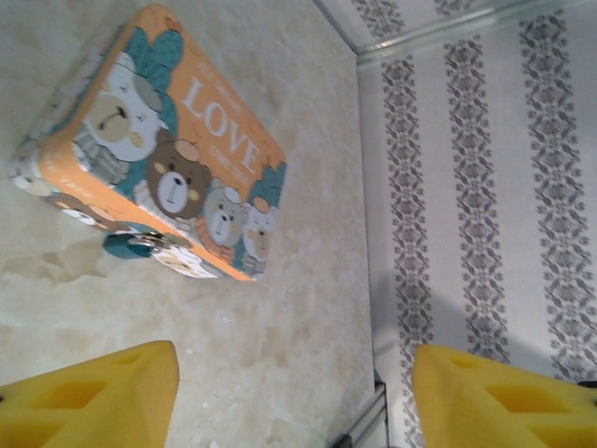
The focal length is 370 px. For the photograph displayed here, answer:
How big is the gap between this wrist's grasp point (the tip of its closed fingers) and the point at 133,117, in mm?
174

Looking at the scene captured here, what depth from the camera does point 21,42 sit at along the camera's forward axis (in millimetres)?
226

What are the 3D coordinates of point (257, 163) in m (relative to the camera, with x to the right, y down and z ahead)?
(-0.029, -0.053, 0.309)

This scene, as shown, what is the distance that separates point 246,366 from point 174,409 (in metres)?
0.10

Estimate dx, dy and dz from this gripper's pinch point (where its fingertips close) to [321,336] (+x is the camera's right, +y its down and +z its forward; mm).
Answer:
(42, 128, 451)

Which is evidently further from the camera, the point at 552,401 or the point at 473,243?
the point at 473,243

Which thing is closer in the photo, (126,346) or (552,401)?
(552,401)

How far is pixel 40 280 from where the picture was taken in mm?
224

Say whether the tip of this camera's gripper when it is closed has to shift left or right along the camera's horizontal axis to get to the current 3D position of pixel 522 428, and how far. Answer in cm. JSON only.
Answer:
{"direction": "right", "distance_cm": 3.5}

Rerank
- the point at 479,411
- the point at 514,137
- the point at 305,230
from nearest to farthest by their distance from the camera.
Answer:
the point at 479,411 < the point at 305,230 < the point at 514,137

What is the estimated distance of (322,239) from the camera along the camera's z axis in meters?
0.57

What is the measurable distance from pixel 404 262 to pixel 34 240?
686 millimetres

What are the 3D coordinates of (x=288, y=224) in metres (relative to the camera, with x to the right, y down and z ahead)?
(-0.005, -0.003, 0.488)

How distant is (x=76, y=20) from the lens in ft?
0.84

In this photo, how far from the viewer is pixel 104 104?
7.51 inches

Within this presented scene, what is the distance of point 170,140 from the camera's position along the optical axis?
0.750ft

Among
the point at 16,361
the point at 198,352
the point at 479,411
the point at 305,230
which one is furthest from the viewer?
the point at 305,230

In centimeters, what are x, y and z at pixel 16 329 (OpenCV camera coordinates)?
(-16.1, 6.0, 21.1)

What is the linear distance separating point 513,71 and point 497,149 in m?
0.15

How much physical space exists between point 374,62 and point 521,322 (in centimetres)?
62.0

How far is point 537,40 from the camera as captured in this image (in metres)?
0.68

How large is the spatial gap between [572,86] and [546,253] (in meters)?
0.30

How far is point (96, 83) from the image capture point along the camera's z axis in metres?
0.20

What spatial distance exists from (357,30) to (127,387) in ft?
2.75

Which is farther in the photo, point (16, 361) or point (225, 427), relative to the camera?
point (225, 427)

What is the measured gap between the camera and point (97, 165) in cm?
18.5

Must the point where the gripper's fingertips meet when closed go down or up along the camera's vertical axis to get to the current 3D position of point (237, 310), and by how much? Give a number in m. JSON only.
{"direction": "down", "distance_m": 0.053}
